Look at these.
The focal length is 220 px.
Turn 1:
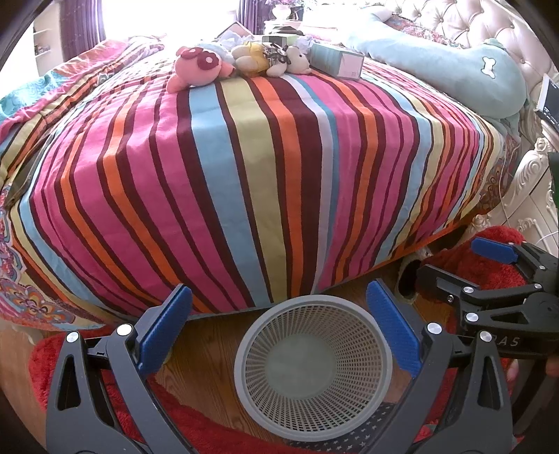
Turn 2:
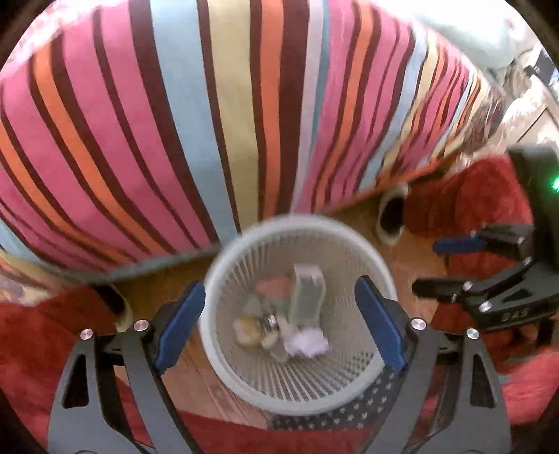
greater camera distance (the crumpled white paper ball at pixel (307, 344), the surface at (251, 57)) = the crumpled white paper ball at pixel (307, 344)
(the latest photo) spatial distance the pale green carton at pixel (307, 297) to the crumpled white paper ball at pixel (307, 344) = 84 millimeters
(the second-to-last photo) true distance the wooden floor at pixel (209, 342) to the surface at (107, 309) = 283 millimeters
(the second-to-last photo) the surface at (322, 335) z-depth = 465 millimeters
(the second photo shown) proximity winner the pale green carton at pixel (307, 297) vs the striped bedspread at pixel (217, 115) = the striped bedspread
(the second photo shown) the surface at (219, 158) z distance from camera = 188 millimeters
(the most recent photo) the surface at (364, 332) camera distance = 268 millimeters
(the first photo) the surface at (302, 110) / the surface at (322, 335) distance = 472 millimeters
